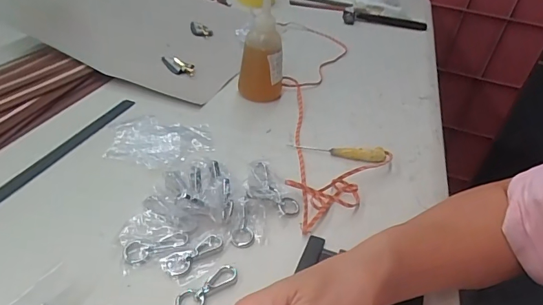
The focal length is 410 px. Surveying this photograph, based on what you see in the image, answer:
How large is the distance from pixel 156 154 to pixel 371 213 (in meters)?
0.253

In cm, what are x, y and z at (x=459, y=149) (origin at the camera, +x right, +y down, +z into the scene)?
(70.8, -1.1, 155.0)

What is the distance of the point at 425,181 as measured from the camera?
502 millimetres

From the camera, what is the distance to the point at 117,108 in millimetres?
557

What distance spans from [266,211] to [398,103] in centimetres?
35.8

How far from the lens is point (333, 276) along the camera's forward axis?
0.243 meters

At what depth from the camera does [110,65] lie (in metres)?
0.898

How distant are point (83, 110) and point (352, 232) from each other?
38.6 cm

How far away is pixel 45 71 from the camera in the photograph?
1.918 feet

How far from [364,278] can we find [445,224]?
4.86 inches

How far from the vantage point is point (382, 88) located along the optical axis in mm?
701

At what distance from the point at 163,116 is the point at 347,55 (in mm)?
423

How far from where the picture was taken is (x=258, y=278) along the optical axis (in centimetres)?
35.7

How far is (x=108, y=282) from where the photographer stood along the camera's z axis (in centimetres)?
34.1

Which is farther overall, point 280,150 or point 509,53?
point 509,53

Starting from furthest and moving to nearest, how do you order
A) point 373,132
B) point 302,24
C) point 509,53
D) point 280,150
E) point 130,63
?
point 509,53 → point 302,24 → point 130,63 → point 373,132 → point 280,150

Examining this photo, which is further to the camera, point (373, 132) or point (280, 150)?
point (373, 132)

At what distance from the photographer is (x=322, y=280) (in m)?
0.238

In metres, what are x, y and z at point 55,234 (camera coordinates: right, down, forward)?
(-0.197, 0.075, 0.376)

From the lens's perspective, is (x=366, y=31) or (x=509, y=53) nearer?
(x=366, y=31)

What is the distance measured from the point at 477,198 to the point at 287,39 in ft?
1.985

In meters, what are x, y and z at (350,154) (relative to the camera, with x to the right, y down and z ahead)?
(0.099, 0.002, 0.515)

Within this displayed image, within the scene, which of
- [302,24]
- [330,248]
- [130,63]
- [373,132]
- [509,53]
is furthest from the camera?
[509,53]
